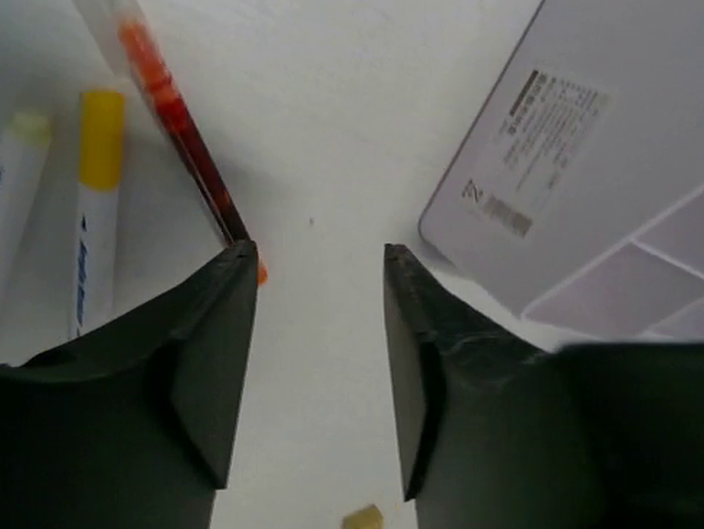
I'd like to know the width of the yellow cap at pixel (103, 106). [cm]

1.2 centimetres

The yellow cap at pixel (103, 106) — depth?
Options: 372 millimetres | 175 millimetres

175 millimetres

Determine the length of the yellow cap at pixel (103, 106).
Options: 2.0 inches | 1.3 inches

1.3 inches

